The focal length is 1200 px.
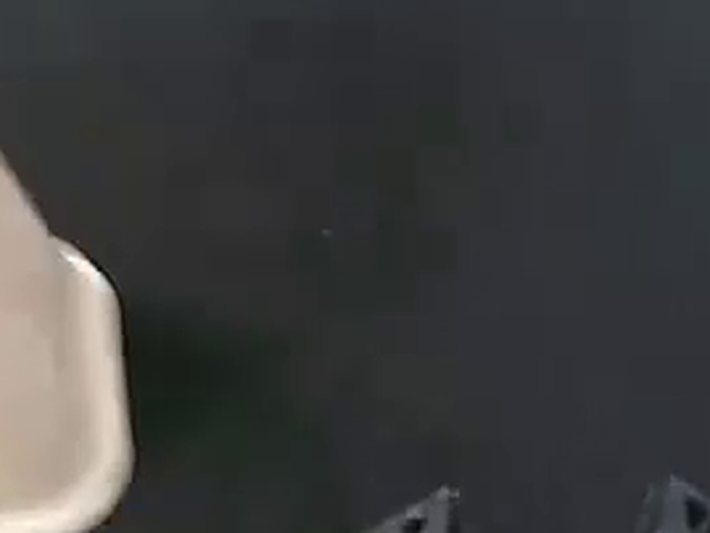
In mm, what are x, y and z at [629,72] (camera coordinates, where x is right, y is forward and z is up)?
(68, 296, 49)

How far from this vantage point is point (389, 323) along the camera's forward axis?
27.6cm

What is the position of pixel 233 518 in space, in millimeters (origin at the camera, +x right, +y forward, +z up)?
(-26, 262, -54)

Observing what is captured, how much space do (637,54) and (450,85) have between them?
48 millimetres

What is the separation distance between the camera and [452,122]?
0.296 m

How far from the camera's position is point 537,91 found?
29.7 centimetres

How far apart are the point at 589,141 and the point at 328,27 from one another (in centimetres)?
7.3

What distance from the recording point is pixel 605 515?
25.1 centimetres

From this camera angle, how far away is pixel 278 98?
30.4cm

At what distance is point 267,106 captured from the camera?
11.96 inches

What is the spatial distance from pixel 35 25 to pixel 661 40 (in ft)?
0.516

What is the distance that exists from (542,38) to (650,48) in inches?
1.08

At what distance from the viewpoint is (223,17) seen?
1.036 feet

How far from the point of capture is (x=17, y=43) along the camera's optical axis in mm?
319

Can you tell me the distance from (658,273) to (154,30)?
0.141m

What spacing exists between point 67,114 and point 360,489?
12.0 cm

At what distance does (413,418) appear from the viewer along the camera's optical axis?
0.873 feet

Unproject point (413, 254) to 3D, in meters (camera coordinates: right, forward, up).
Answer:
(0.014, 0.283, 0.003)
